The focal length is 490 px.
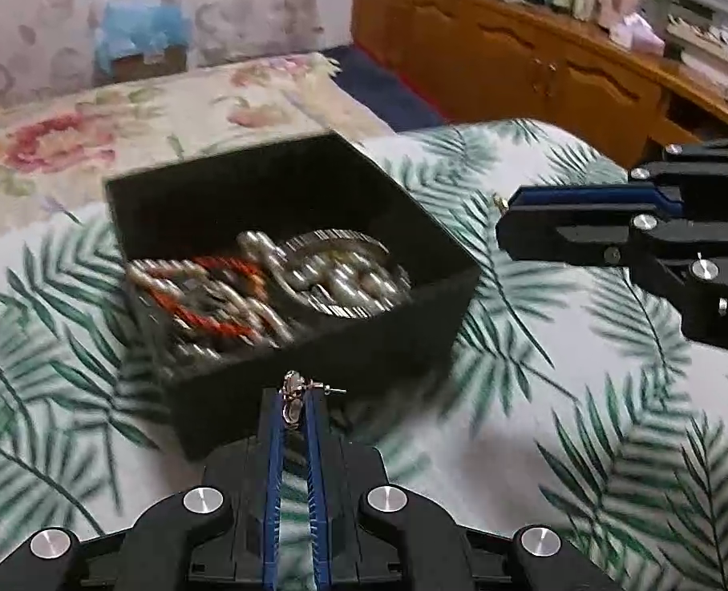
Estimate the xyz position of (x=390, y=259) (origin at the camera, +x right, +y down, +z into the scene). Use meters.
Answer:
(0.013, -0.017, 0.234)

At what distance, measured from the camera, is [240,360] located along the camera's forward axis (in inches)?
5.73

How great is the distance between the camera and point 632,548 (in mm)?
166

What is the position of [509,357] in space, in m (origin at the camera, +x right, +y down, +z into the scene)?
(0.072, 0.030, 0.235)

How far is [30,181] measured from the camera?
2.547ft

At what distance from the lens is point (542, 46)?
1.319 metres

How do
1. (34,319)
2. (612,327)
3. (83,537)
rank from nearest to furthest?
(83,537) < (34,319) < (612,327)

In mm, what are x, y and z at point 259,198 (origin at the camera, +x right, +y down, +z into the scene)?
(-55, -52, 255)

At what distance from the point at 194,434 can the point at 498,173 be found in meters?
0.300

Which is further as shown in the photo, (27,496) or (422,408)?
(422,408)

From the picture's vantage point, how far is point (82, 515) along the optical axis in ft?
0.489

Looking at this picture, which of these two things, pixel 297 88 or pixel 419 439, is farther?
pixel 297 88

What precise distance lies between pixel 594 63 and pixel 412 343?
137.0 cm

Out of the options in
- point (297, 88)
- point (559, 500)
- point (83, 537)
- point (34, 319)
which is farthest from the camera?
point (297, 88)

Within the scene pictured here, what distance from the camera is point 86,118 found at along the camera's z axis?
3.205 feet

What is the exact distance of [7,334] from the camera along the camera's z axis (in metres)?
0.201

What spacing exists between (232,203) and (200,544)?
0.204 metres

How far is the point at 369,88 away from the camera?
47.91 inches

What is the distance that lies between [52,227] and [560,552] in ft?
1.002

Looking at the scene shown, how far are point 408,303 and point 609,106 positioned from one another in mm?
1347

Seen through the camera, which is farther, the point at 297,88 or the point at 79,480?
the point at 297,88

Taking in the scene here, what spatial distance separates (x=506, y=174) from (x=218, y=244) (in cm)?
23.0

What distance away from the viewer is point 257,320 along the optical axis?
0.626ft
